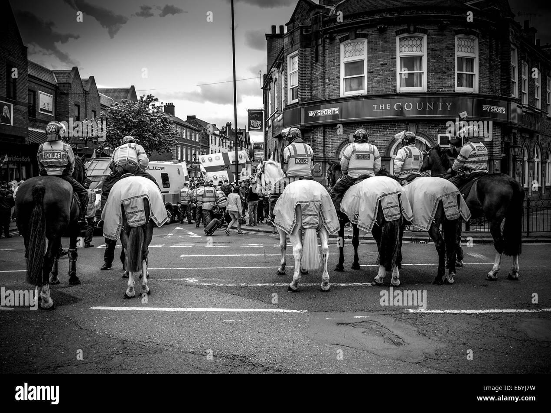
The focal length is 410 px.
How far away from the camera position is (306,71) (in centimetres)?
2006

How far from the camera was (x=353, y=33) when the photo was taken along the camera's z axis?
18.5 meters

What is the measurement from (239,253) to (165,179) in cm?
1246

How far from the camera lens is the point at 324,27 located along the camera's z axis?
63.5 ft

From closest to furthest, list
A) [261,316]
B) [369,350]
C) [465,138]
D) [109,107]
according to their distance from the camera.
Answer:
[369,350] < [261,316] < [465,138] < [109,107]

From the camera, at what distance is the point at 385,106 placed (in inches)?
711

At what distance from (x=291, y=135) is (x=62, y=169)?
12.4 feet

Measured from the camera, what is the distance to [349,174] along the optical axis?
7.24 m

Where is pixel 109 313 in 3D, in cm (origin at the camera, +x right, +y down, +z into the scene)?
(-213, 136, 528)

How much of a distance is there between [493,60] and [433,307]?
57.6ft

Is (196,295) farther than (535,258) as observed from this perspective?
No

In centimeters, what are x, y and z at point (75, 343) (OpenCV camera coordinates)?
(-206, 140, 425)

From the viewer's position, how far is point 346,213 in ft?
22.9

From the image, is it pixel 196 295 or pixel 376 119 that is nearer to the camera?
pixel 196 295

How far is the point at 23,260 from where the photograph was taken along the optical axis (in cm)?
961

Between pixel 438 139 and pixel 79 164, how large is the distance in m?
15.4

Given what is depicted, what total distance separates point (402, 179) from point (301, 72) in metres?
13.6

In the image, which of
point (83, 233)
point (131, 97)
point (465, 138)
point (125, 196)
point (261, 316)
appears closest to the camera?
point (261, 316)

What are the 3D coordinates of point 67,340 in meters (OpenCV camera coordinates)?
(-2.17, 1.40, 4.32)

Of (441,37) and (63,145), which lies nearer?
(63,145)

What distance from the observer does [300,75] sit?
20.1 metres

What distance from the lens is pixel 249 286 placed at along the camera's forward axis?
22.3ft

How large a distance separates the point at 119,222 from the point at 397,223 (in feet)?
13.8
